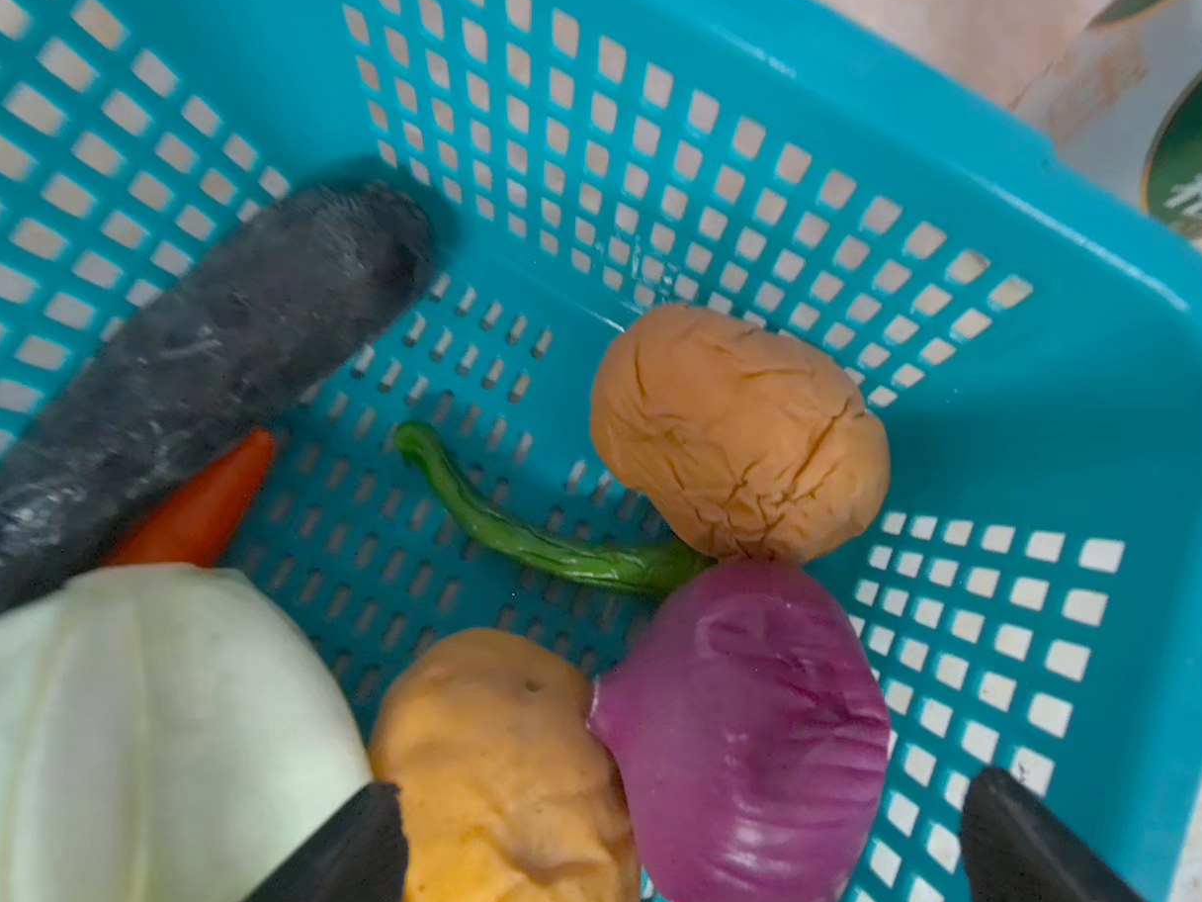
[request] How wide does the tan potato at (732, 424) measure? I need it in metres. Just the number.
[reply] 0.077
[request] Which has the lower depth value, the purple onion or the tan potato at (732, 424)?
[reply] purple onion
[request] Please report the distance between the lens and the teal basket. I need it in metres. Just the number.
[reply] 0.134
